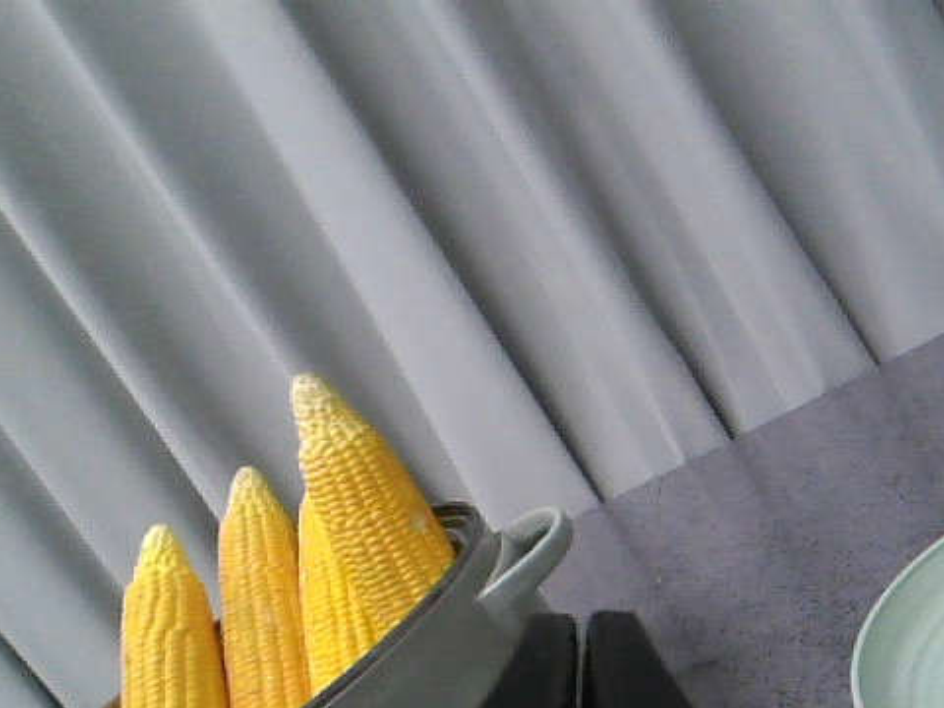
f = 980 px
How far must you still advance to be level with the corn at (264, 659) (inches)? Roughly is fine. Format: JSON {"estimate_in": 12}
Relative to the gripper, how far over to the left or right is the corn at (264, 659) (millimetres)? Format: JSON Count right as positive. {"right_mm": -150}
